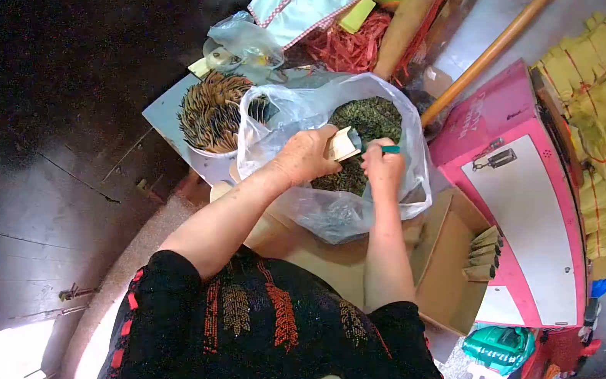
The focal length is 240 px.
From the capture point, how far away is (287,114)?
37.6 centimetres

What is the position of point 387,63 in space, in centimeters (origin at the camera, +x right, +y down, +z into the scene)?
(23.0, -35.1, 55.6)

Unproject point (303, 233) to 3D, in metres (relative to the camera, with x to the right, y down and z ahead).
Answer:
(0.002, 0.086, 0.458)

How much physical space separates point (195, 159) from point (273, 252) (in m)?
0.252

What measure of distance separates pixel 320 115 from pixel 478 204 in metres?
0.561

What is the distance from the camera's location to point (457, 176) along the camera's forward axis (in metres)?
0.590

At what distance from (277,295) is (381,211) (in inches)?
8.66

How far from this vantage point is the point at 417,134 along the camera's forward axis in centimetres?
41.5

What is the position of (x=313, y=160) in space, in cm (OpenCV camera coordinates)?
(1.5, -4.1, 33.2)

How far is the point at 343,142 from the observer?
353mm

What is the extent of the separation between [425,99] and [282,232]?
0.772m

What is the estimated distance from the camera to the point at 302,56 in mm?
549

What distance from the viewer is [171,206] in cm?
82.6

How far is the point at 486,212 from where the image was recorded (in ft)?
1.898

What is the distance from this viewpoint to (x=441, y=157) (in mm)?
849

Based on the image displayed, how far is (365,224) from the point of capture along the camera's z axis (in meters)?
0.414

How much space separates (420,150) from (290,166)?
0.273m
